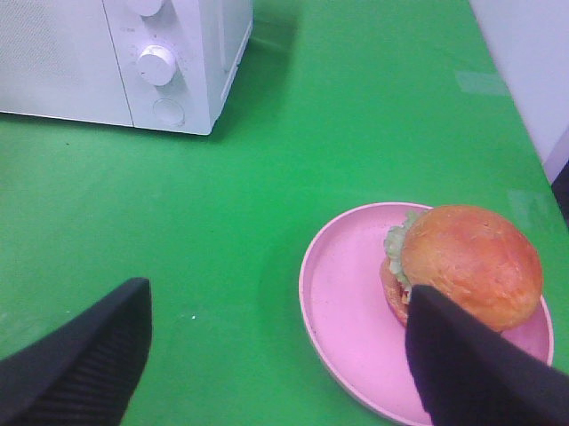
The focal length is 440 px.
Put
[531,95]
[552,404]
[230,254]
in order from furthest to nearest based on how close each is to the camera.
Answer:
1. [531,95]
2. [230,254]
3. [552,404]

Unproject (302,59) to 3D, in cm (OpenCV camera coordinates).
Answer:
(2.6, -20.5, 66.1)

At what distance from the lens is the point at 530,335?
0.365m

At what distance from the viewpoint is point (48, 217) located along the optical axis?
1.445 feet

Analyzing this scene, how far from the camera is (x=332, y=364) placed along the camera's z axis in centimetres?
33.1

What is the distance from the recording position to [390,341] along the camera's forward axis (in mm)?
364

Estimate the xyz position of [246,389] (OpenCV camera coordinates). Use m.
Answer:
(-0.029, 0.145, 0.336)

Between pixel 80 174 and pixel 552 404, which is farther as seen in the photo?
pixel 80 174

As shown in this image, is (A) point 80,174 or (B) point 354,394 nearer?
(B) point 354,394

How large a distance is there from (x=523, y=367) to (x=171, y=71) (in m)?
0.419

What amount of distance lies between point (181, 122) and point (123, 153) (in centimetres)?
7.6

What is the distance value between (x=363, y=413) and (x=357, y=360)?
38 mm

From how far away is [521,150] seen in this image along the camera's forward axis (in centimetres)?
53.4

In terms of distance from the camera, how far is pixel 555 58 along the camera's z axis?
549 millimetres

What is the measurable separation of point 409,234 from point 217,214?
19.3cm

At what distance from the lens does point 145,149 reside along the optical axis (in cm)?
51.4

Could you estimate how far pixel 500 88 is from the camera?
24.54 inches
